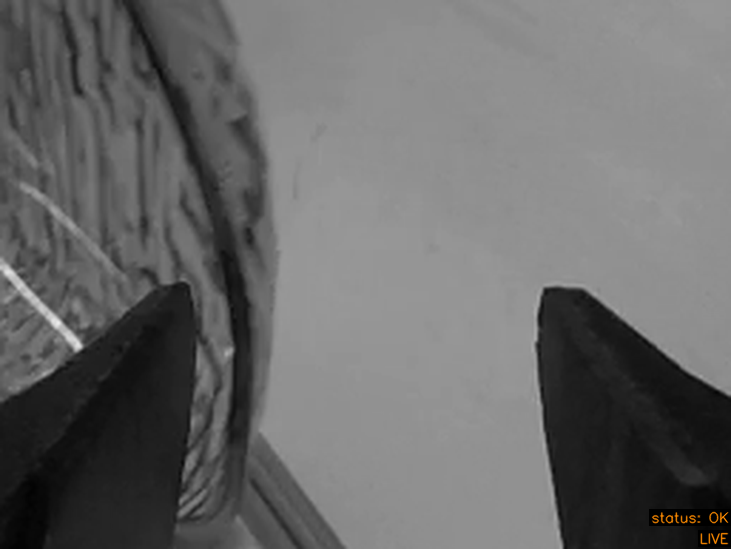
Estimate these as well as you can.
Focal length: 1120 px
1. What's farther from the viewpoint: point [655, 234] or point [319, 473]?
Point [319, 473]
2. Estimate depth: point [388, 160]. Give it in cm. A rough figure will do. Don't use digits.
Fifty-one centimetres
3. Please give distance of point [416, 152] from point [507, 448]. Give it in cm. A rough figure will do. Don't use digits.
Thirteen centimetres
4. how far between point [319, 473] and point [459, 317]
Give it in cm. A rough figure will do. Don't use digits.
Twelve centimetres
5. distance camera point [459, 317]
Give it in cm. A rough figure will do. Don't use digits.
Forty-eight centimetres
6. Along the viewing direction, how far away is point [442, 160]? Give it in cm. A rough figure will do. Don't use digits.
Forty-eight centimetres
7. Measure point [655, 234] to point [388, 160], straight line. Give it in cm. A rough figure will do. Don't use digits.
Fourteen centimetres
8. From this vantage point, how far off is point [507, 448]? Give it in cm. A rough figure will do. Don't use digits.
Forty-six centimetres
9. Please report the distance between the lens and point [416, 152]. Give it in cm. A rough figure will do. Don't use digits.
Forty-nine centimetres
